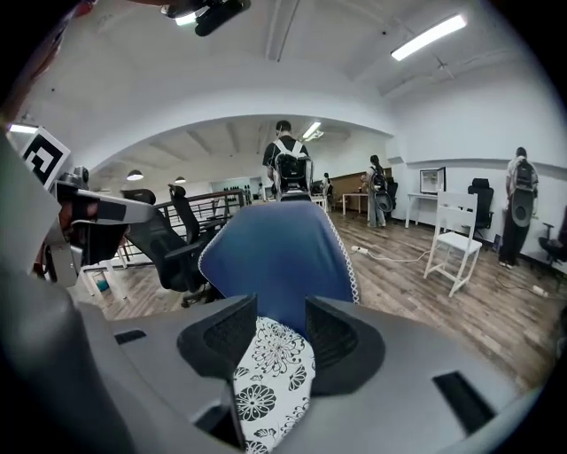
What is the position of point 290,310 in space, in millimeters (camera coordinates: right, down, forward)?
(16, 208, 305)

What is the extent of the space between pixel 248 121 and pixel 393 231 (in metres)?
3.170

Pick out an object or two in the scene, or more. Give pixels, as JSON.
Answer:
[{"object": "cushion", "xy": [270, 381]}, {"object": "white chair", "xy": [455, 238]}]

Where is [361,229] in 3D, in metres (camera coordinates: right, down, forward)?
(1.592, 0.018, 2.500)

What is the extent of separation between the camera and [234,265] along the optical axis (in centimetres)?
35.6

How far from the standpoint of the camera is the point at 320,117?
5.759 ft

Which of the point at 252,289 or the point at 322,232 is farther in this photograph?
the point at 252,289

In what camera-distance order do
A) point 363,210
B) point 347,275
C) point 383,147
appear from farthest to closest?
1. point 363,210
2. point 383,147
3. point 347,275

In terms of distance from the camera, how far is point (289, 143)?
1151mm

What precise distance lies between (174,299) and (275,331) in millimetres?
1296

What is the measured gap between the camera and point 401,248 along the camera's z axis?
147.7 centimetres

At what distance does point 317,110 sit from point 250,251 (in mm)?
2476

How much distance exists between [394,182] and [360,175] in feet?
4.151

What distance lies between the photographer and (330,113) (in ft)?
5.773

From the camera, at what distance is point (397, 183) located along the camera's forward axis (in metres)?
2.560

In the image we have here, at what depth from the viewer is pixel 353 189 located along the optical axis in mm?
4136

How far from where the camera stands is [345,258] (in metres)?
0.246

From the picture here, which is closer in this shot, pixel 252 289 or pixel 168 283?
pixel 252 289
